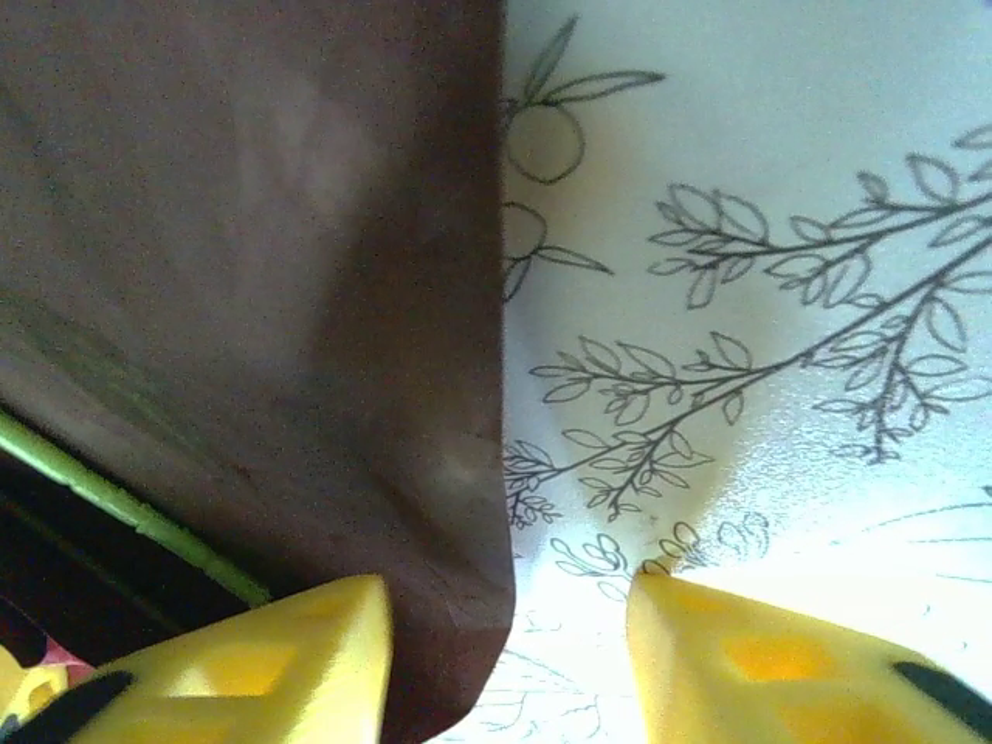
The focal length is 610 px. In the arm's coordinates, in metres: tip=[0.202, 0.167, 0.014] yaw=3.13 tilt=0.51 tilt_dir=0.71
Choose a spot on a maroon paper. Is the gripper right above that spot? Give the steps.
Maroon paper: pixel (248, 234)
Going straight down, the gripper lands at: (517, 580)
Error right in the image ≈ -0.033 m
Error up in the image ≈ 0.055 m
Image right, in the arm's axes = (cos(yaw), sin(yaw)) = (cos(3.13), sin(3.13)) = (-1.000, 0.012)
Image up, in the arm's axes = (-sin(yaw), cos(yaw)) = (-0.012, -1.000)
Move = error right × image right + error up × image up = -0.033 × (-1.000, 0.012) + 0.055 × (-0.012, -1.000) = (0.032, -0.055) m
Target = tip + move = (0.202, 0.167) + (0.032, -0.055) = (0.234, 0.112) m
Distance to move = √(0.032² + (-0.055)²) = 0.064 m
Lined up (within 0.02 m)? 0.064 ≥ 0.02, so no
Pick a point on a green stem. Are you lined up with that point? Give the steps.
Green stem: pixel (126, 504)
Going straight down, the gripper lands at: (517, 580)
Error right in the image ≈ -0.083 m
Error up in the image ≈ -0.015 m (measured parallel to the ground, though from here the point appears above the landing spot)
Image right, in the arm's axes = (cos(yaw), sin(yaw)) = (cos(3.13), sin(3.13)) = (-1.000, 0.012)
Image up, in the arm's axes = (-sin(yaw), cos(yaw)) = (-0.012, -1.000)
Move = error right × image right + error up × image up = -0.083 × (-1.000, 0.012) + (-0.015) × (-0.012, -1.000) = (0.083, 0.014) m
Target = tip + move = (0.202, 0.167) + (0.083, 0.014) = (0.285, 0.181) m
Distance to move = √(0.083² + 0.014²) = 0.084 m
Lined up (within 0.02 m)? 0.084 ≥ 0.02, so no
